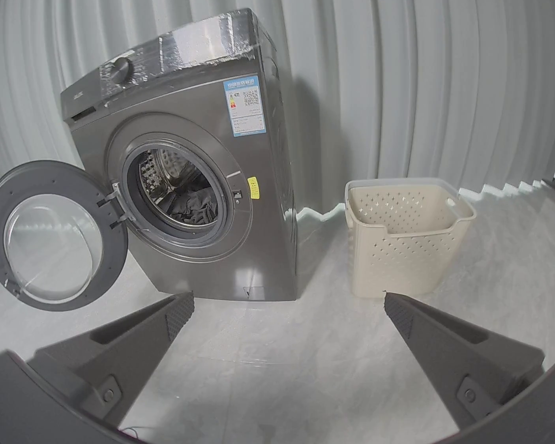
1. Report the depth value at point <179, 233>. (Unit: centimetres)
63.1
2. Report the depth value at point <120, 133>. (Unit: centimetres)
40.6
3. Report the depth value at point <419, 212>. (Unit: centimetres)
70.1
4. Report the depth value at point <456, 252>. (Unit: centimetres)
51.6
